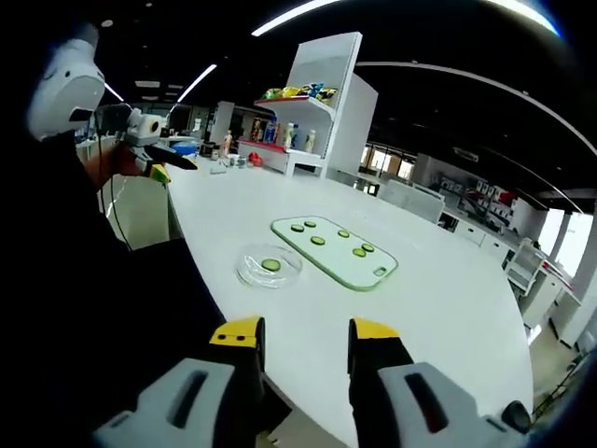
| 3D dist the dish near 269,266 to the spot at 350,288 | 5.7 inches |
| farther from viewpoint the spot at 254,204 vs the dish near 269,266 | The spot at 254,204 |
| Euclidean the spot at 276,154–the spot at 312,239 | 38.5 inches |
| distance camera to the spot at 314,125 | 54.6 inches |
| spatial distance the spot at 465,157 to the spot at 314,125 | 216.8 inches |
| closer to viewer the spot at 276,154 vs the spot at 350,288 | The spot at 350,288 |
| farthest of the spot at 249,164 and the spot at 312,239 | The spot at 249,164 |
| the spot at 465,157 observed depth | 165.1 inches |
